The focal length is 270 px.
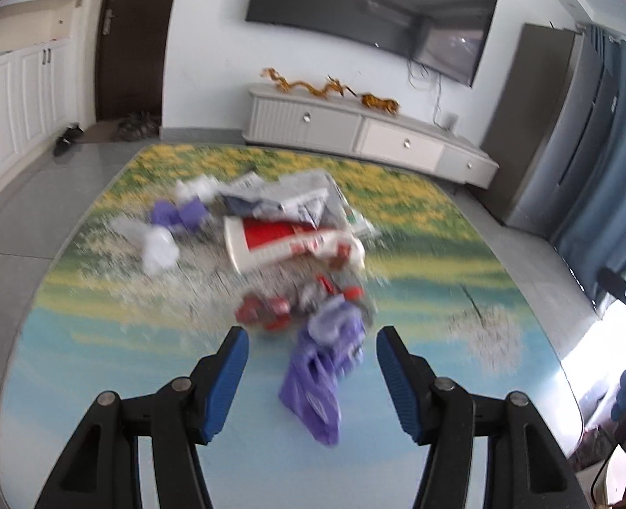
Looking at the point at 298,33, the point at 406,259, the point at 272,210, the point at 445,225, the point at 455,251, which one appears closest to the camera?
the point at 272,210

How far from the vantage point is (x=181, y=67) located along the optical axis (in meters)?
1.21

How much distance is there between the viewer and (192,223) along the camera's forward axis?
232mm

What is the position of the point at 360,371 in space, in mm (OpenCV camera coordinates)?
(36, 88, 189)

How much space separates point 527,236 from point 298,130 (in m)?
1.96

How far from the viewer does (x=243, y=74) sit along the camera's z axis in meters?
1.31

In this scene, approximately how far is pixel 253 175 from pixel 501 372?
35.1 centimetres

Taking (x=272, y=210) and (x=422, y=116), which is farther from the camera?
(x=422, y=116)

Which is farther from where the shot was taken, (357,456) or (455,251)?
(455,251)

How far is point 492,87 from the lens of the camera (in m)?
1.47

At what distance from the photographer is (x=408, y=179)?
0.50m

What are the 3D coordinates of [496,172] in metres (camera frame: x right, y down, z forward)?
(1.433, -0.644, 1.694)

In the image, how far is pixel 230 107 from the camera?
1451 mm

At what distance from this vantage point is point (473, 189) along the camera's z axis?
6.406ft

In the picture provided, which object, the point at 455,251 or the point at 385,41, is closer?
the point at 455,251

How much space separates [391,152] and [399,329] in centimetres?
154.4

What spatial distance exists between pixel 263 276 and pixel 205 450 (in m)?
0.15

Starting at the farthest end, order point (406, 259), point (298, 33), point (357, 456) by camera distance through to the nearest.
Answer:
1. point (298, 33)
2. point (406, 259)
3. point (357, 456)

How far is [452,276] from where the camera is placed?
0.30m

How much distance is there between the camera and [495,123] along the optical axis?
5.359 feet

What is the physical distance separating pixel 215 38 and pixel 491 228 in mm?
2151

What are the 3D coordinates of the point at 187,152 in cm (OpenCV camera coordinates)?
(-21.1, -17.2, 40.0)

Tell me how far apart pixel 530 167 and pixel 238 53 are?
204.1 cm
